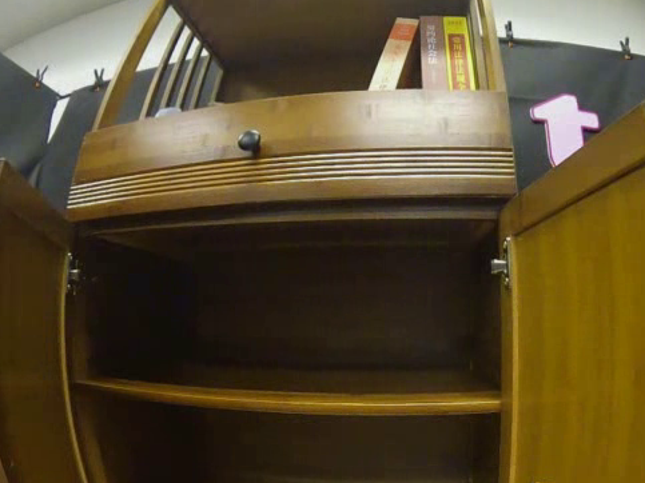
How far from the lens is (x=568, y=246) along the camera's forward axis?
0.280m

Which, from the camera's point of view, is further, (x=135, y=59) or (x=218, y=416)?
(x=218, y=416)

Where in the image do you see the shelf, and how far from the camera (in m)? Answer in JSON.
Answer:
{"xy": [293, 395], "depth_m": 0.481}

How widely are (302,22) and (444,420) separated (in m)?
1.040

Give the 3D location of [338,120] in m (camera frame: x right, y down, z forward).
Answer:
(0.014, -0.163, 0.490)

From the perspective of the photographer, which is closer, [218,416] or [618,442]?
[618,442]

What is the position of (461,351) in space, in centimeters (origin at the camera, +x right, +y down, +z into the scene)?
(26.7, 24.2, 77.1)

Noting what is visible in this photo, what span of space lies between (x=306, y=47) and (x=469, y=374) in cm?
91.4

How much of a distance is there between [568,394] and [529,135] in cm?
97.8

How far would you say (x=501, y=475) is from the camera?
37.7 centimetres

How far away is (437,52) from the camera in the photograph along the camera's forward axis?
685 mm

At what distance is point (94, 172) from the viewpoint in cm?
53.8

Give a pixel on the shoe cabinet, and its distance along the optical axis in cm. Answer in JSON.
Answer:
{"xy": [299, 338], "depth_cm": 84.3}

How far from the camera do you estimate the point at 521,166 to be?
101.2 cm

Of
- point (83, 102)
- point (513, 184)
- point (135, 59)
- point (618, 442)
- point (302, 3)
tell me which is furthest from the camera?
point (83, 102)

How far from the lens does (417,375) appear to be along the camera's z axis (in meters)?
0.619

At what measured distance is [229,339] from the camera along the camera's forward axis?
873 millimetres

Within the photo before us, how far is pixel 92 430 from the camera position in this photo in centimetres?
50.7

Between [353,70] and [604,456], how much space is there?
103.4cm
